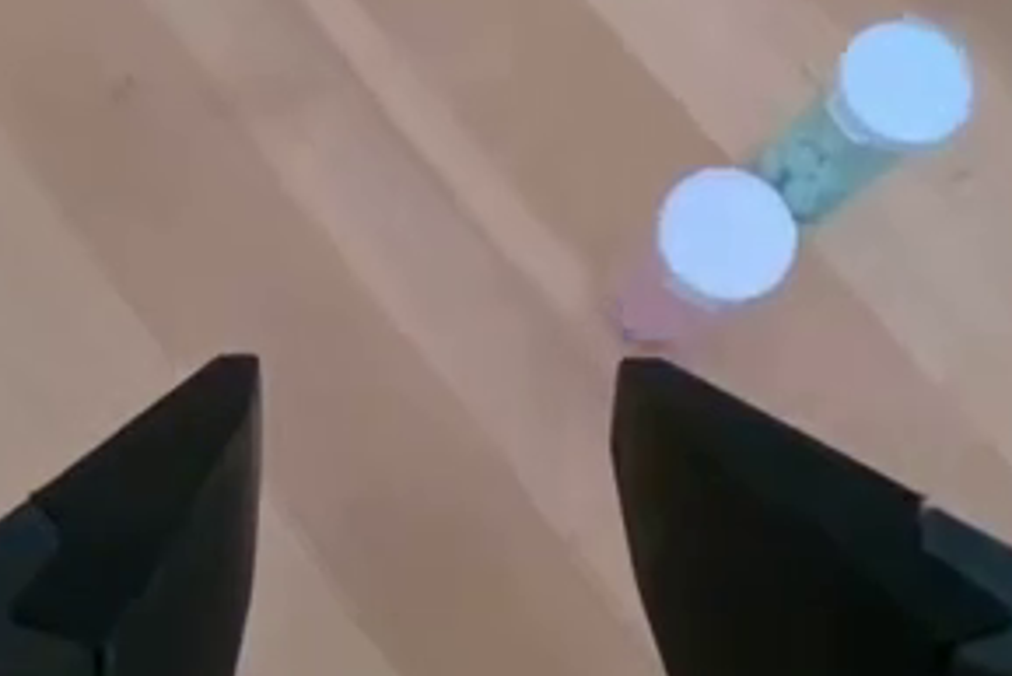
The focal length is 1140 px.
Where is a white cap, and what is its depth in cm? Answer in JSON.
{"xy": [730, 232], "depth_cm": 21.9}
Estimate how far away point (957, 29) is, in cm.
29.6
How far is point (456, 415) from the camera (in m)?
0.273
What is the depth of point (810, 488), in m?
0.078
